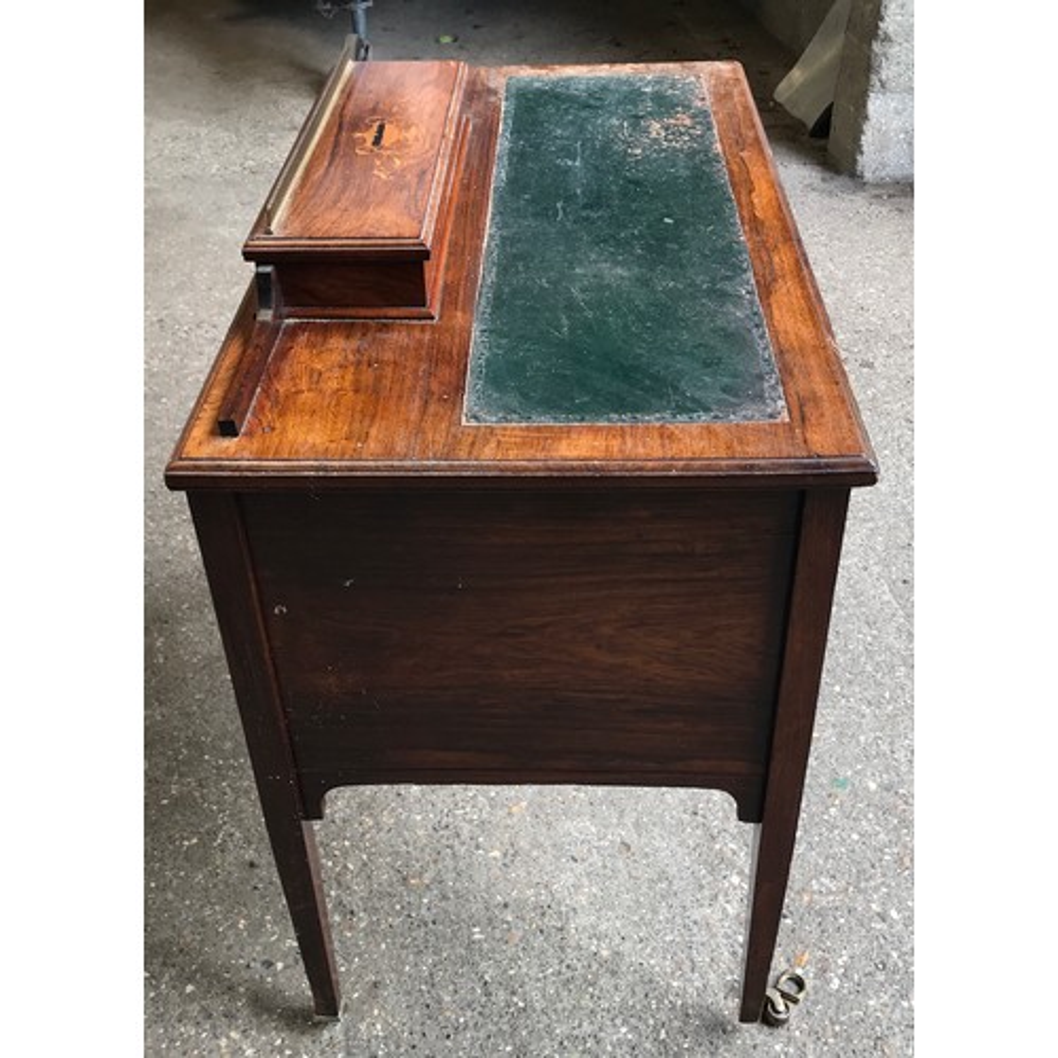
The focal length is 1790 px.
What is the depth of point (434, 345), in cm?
166.6
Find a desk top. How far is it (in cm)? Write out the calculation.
Position in the image: (542, 295)
Edges: (238, 314), (809, 276)
Apparent span = sqrt((809 - 238)^2 + (314 - 276)^2) = 572 px
Real span: about 54.0 cm
Depth = focal length * real span / apparent span = 1790 * 54.0 / 572 = 169.0 cm
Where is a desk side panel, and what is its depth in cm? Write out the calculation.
Position in the image: (525, 633)
Edges: (267, 625), (779, 642)
Apparent span = sqrt((779 - 267)^2 + (642 - 625)^2) = 512 px
Real span: about 47.2 cm
Depth = focal length * real span / apparent span = 1790 * 47.2 / 512 = 165.0 cm
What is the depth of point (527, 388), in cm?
160.5
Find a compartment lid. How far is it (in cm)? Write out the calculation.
Position in the image: (367, 168)
Edges: (280, 261), (453, 62)
Apparent span = sqrt((453 - 280)^2 + (261 - 62)^2) = 264 px
Real span: about 26.7 cm
Depth = focal length * real span / apparent span = 1790 * 26.7 / 264 = 181.0 cm
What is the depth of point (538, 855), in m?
2.185
